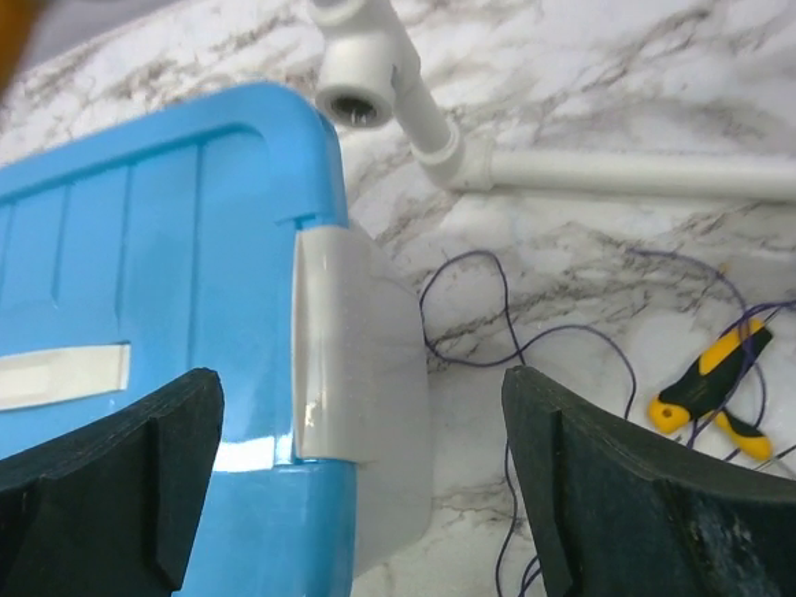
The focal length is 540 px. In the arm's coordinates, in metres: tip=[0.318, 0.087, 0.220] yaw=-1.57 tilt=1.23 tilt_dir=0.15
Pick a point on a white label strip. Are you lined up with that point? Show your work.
White label strip: at (39, 378)
Spot straight below the gripper: (508, 439)
Offset right in the picture ≈ -0.174 m
Offset up in the picture ≈ 0.020 m
Picture right, in the arm's axes = (cos(yaw), sin(yaw)) = (cos(-1.57), sin(-1.57)) = (0.001, -1.000)
Picture up, in the arm's axes = (-sin(yaw), cos(yaw)) = (1.000, 0.001)
Move = offset right × picture right + offset up × picture up = -0.174 × (0.001, -1.000) + 0.020 × (1.000, 0.001) = (0.020, 0.174) m
Goal = tip + move = (0.318, 0.087) + (0.020, 0.174) = (0.338, 0.261) m
Distance to move = √(0.020² + 0.174²) = 0.175 m
Lined up (within 0.02 m)? 0.175 ≥ 0.02, so no
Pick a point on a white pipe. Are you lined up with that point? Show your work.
White pipe: at (769, 180)
Spot straight below the gripper: (508, 439)
Offset right in the picture ≈ 0.158 m
Offset up in the picture ≈ 0.128 m
Picture right, in the arm's axes = (cos(yaw), sin(yaw)) = (cos(-1.57), sin(-1.57)) = (0.001, -1.000)
Picture up, in the arm's axes = (-sin(yaw), cos(yaw)) = (1.000, 0.001)
Move = offset right × picture right + offset up × picture up = 0.158 × (0.001, -1.000) + 0.128 × (1.000, 0.001) = (0.128, -0.158) m
Goal = tip + move = (0.318, 0.087) + (0.128, -0.158) = (0.446, -0.071) m
Distance to move = √(0.128² + (-0.158)²) = 0.203 m
Lined up (within 0.02 m)? 0.203 ≥ 0.02, so no
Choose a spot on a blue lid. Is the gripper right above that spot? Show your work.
Blue lid: at (144, 234)
Spot straight below the gripper: (508, 439)
Offset right in the picture ≈ -0.117 m
Offset up in the picture ≈ 0.079 m
Picture right, in the arm's axes = (cos(yaw), sin(yaw)) = (cos(-1.57), sin(-1.57)) = (0.001, -1.000)
Picture up, in the arm's axes = (-sin(yaw), cos(yaw)) = (1.000, 0.001)
Move = offset right × picture right + offset up × picture up = -0.117 × (0.001, -1.000) + 0.079 × (1.000, 0.001) = (0.079, 0.117) m
Goal = tip + move = (0.318, 0.087) + (0.079, 0.117) = (0.397, 0.204) m
Distance to move = √(0.079² + 0.117²) = 0.141 m
Lined up (within 0.02 m)? 0.141 ≥ 0.02, so no
